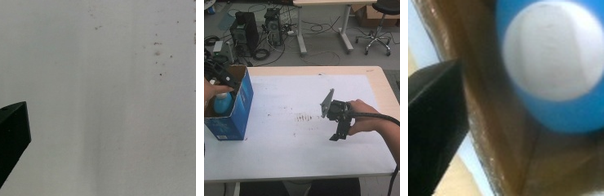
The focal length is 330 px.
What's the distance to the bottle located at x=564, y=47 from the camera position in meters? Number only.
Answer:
0.095
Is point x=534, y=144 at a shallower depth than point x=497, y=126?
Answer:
no
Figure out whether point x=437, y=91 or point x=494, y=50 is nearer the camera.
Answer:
point x=437, y=91
